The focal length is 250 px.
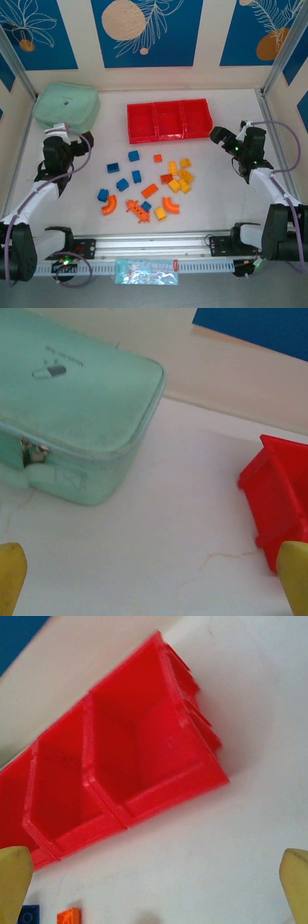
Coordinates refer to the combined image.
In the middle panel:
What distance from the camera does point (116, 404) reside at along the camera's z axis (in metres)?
0.28

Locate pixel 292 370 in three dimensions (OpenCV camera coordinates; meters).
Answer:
(0.253, -0.167, 0.463)

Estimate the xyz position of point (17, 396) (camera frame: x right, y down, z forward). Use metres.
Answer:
(-0.134, -0.065, 0.243)

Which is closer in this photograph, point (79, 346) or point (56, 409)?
point (56, 409)

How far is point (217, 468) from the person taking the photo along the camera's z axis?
0.39 metres

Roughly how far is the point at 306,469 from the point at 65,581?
0.36m

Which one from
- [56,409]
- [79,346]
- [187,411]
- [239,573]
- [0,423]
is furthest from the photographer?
[187,411]

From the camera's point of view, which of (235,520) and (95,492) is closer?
(95,492)

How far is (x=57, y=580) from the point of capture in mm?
229

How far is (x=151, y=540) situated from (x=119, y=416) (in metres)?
0.14

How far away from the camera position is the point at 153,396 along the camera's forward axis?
0.31 metres

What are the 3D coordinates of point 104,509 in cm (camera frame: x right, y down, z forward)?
(-5.8, 5.4, 29.0)

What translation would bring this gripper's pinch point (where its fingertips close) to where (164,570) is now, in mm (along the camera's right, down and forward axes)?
(12, 79, 171)

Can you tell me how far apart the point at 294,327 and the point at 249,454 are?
217mm

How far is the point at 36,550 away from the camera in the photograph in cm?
24.0

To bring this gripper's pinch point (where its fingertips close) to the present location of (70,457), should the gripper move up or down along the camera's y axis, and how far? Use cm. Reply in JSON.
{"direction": "up", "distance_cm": 3.8}

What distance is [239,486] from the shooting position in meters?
0.38

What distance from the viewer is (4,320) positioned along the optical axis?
0.32 meters

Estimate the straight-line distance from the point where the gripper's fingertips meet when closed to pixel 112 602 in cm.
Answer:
17.1

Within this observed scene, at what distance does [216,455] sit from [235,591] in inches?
8.05

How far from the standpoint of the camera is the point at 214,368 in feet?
1.53

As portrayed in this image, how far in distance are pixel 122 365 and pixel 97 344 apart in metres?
0.06

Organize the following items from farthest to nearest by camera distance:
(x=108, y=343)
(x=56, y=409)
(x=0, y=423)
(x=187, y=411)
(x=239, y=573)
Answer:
(x=187, y=411)
(x=108, y=343)
(x=239, y=573)
(x=56, y=409)
(x=0, y=423)

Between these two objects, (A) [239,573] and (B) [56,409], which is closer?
(B) [56,409]

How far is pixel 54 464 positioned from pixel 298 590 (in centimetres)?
21.1

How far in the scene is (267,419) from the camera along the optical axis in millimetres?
544

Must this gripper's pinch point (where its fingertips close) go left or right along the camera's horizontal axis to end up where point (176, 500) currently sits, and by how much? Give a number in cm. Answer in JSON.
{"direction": "right", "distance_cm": 3.0}
